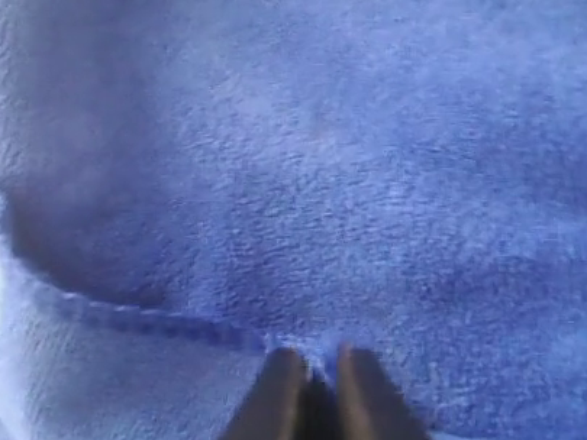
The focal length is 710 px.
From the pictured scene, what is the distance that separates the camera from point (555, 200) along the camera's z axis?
12.5 centimetres

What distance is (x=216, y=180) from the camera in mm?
152

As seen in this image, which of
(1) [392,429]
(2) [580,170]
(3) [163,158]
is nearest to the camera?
(1) [392,429]

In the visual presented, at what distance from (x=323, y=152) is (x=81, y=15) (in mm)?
64

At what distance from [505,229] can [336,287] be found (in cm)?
3.4

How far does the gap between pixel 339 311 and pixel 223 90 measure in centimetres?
5.4

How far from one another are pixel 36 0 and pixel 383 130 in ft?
0.269

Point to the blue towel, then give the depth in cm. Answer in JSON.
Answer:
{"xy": [429, 113], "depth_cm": 13.6}

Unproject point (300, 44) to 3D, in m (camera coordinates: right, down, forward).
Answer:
(0.002, -0.037, 0.148)

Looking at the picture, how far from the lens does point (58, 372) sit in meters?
0.143

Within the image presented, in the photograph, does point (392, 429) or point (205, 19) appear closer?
point (392, 429)

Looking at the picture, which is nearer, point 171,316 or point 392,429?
point 392,429

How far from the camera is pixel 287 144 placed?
0.146 m

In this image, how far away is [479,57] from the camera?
133mm

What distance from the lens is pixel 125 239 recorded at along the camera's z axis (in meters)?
0.158

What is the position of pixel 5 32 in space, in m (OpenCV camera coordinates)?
(-0.064, -0.041, 0.160)

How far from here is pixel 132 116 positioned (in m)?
0.161

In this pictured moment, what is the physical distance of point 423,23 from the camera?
0.138 meters
